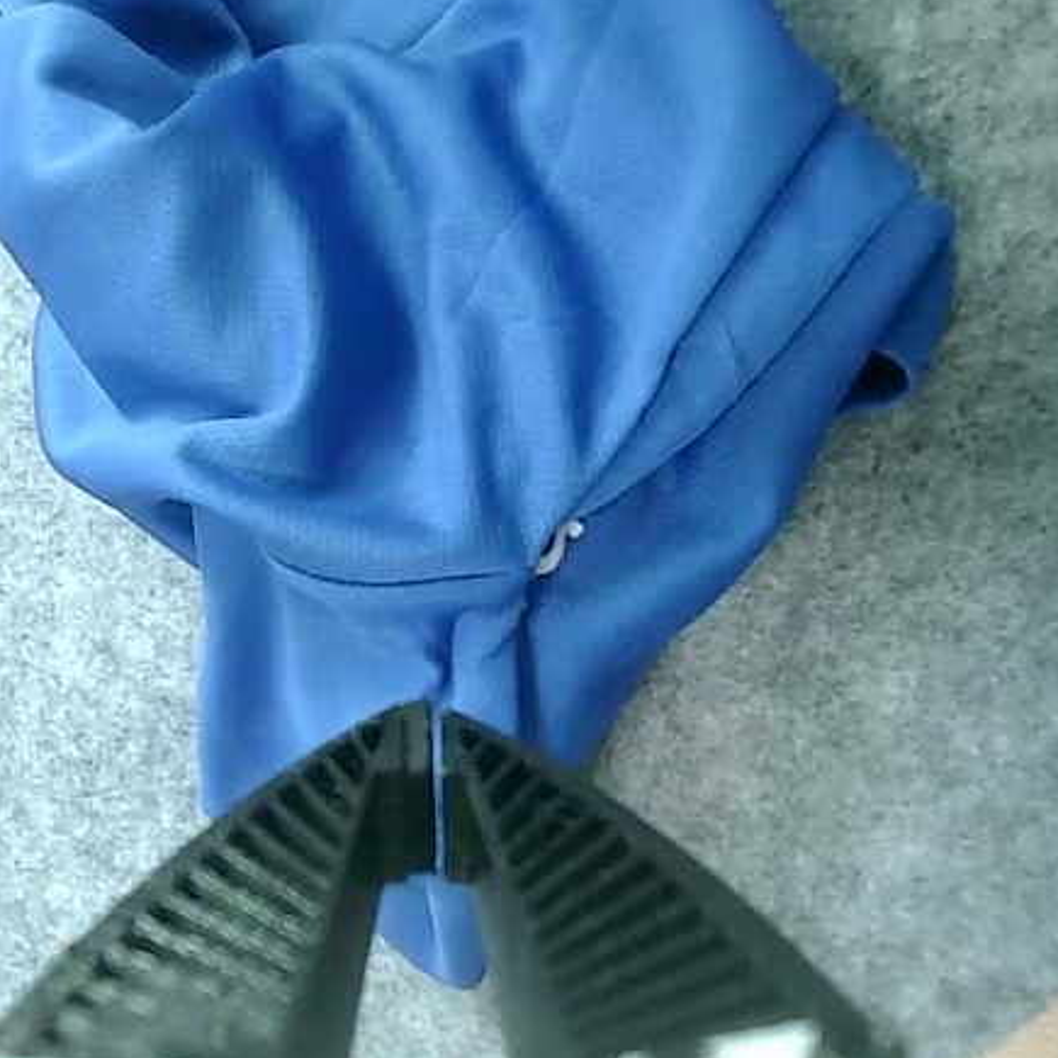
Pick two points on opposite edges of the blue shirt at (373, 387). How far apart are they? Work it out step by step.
Actual span ~ 16.3 cm
Opposite edges: (35, 387), (913, 387)
Span in pixels = 913 - 35 = 878 px
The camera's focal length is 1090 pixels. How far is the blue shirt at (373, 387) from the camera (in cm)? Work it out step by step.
Depth = focal length * actual span / span in pixels = 1090 * 16.3 / 878 = 20.2 cm
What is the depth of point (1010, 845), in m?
0.196
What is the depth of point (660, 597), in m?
0.186
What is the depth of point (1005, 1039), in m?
0.196
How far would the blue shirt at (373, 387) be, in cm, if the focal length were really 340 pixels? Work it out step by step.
Depth = focal length * actual span / span in pixels = 340 * 16.3 / 878 = 6.3 cm
